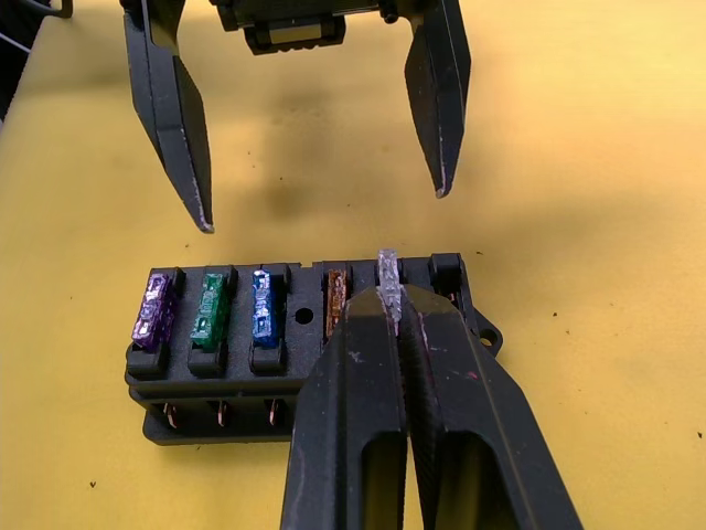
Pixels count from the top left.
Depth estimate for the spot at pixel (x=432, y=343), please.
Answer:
72 mm.
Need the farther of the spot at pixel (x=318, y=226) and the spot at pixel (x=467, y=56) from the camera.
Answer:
The spot at pixel (x=318, y=226).
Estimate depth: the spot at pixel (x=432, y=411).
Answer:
62 mm.
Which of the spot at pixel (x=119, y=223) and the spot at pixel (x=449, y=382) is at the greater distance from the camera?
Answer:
The spot at pixel (x=119, y=223).
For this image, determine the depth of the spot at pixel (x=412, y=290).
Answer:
95 mm.
